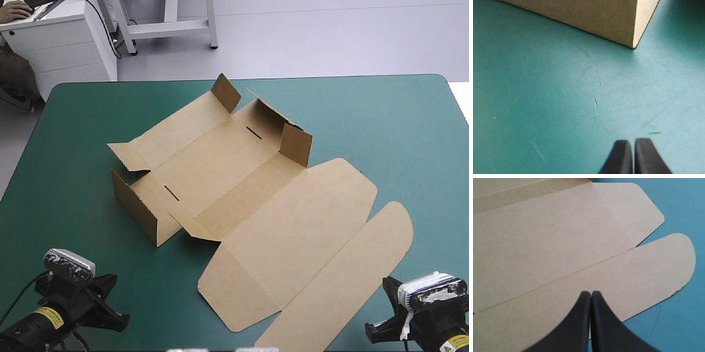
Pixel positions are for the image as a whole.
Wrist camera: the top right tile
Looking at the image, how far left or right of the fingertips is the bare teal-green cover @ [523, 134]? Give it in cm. left: 8.1
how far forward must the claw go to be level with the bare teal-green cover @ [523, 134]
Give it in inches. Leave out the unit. 4.4
